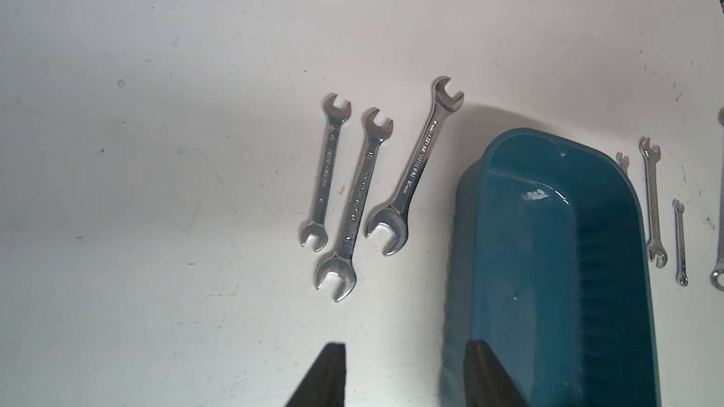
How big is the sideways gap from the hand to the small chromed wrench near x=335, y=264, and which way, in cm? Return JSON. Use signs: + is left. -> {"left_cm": 5.5}
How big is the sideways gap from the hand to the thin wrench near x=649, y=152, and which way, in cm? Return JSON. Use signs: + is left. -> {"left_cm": -31.1}
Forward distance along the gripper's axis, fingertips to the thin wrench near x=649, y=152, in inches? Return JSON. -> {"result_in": 12.4}
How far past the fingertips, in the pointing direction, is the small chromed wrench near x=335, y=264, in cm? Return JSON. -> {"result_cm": 12.3}
